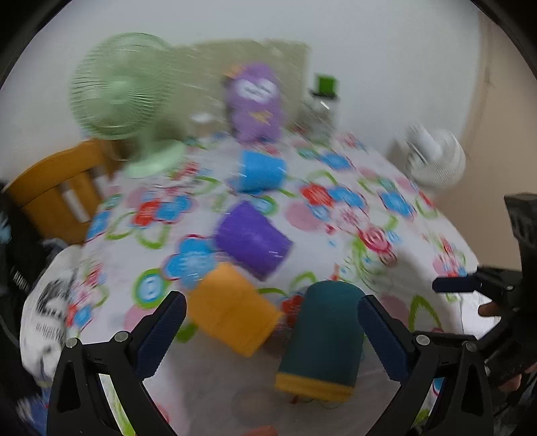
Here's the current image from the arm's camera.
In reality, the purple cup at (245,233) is 7 cm wide.
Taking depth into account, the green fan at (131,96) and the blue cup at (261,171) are 27 cm apart.
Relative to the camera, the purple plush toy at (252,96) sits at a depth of 41 cm.
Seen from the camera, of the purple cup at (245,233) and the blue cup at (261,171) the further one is the blue cup.
